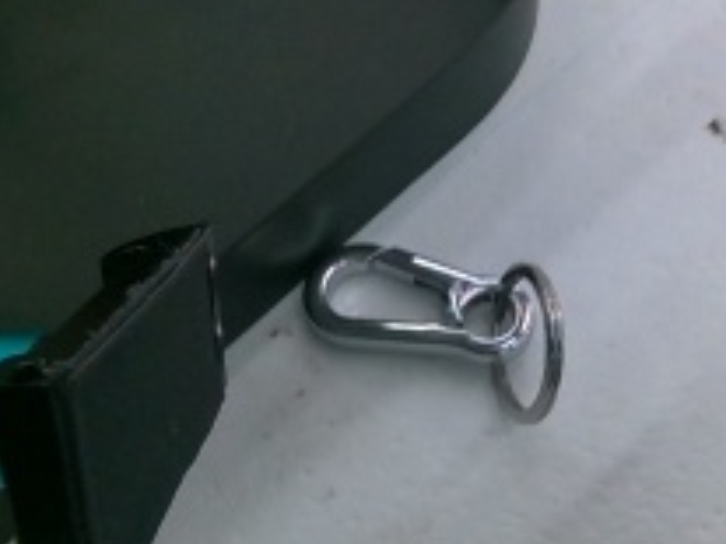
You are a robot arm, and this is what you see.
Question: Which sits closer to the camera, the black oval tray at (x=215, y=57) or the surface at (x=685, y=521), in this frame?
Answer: Looks like the surface at (x=685, y=521).

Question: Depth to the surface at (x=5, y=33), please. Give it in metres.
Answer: The camera is 0.214 metres from the surface at (x=5, y=33).

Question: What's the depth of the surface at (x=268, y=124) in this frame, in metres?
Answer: Looks like 0.190 metres.

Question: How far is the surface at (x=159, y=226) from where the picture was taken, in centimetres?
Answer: It's about 18.0 centimetres away.

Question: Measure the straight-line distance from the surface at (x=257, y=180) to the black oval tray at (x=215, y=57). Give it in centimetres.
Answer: That's roughly 4.2 centimetres.

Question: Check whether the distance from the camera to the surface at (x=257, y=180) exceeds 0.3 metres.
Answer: No.

